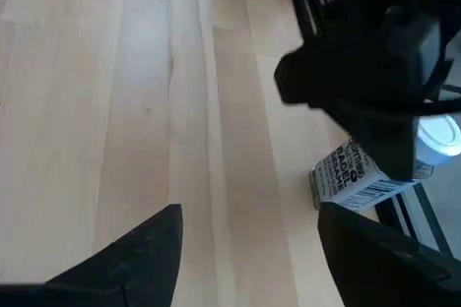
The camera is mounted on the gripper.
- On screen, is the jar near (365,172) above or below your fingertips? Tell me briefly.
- The jar near (365,172) appears above the fingertips in the photo.
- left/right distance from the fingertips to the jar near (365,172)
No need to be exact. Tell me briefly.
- Maybe 9 cm to the right.
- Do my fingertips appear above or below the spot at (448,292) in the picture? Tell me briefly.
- The fingertips appear above the spot at (448,292) in the picture.
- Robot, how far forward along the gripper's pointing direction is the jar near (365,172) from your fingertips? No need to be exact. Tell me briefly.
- About 11 cm along the axis.
